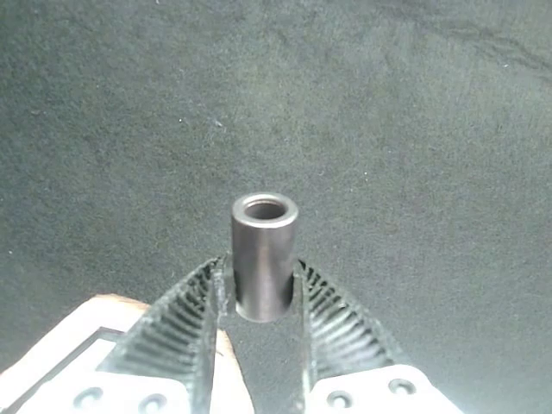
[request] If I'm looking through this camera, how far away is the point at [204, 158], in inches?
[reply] 8.5 inches
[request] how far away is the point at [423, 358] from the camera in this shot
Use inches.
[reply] 9.9 inches
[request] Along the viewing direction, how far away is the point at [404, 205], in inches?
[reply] 9.7 inches
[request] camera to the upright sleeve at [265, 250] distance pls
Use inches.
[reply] 4.4 inches
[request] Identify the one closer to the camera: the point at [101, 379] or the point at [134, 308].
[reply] The point at [101, 379]
